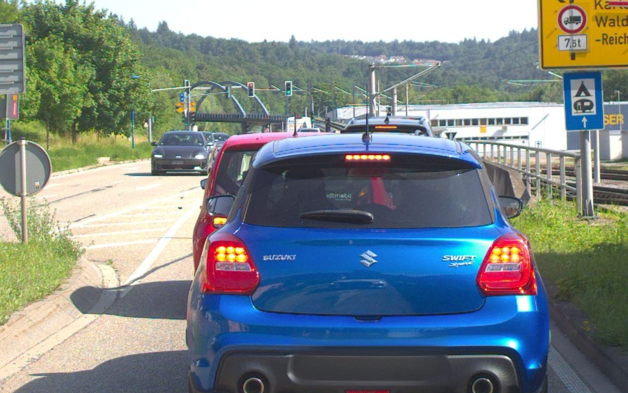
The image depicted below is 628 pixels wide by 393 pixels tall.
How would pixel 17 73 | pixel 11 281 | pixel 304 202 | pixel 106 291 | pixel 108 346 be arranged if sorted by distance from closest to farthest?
1. pixel 304 202
2. pixel 108 346
3. pixel 11 281
4. pixel 106 291
5. pixel 17 73

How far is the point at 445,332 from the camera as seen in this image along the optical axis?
7.84m

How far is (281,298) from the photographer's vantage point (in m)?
7.97

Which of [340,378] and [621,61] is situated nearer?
[340,378]

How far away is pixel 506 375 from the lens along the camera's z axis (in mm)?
7820

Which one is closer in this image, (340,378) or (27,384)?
(340,378)

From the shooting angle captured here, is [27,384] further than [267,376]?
Yes

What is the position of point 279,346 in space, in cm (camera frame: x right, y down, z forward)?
(-16, 67, 786)

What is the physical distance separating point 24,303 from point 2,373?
8.41ft

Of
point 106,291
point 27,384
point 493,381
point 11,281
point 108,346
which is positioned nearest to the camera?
point 493,381

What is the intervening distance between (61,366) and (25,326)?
1.00m

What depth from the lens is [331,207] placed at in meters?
7.99

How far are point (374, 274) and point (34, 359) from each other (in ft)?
14.6

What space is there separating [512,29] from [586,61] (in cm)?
107

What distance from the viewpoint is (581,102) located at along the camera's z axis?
2186cm

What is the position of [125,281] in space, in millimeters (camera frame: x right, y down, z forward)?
(-1871, 834, 17102)

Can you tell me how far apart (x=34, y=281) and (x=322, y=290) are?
707cm

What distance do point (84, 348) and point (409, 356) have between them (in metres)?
4.68

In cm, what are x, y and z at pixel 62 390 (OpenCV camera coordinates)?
(-148, 113, 1017)

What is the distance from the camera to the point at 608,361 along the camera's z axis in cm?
1113

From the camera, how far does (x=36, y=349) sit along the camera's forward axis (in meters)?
11.7

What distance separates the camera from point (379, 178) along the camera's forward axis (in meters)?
7.98

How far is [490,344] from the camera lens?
7.85 meters
